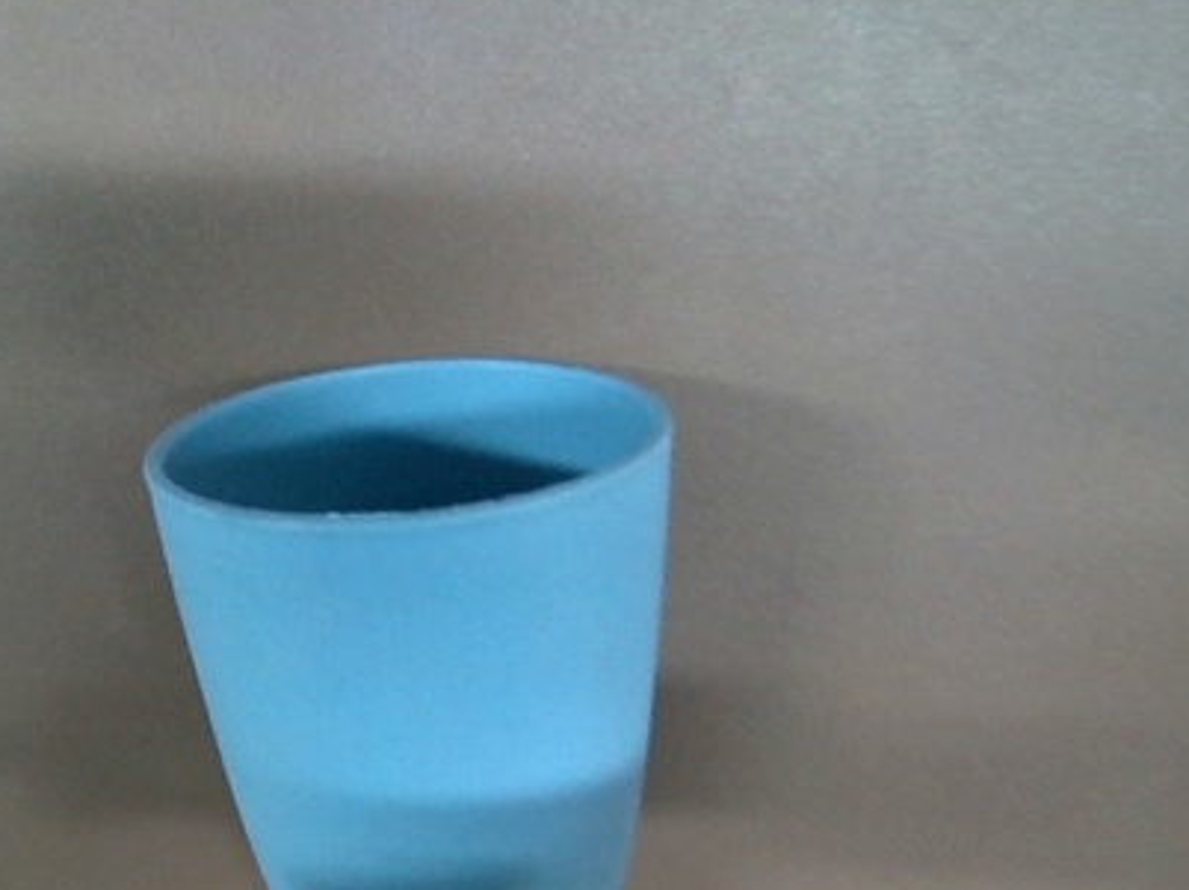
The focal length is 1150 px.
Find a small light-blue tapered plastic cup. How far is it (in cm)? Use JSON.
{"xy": [418, 545], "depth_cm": 15.1}
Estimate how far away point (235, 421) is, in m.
0.201
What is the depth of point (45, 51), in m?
0.183
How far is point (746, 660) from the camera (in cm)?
21.8
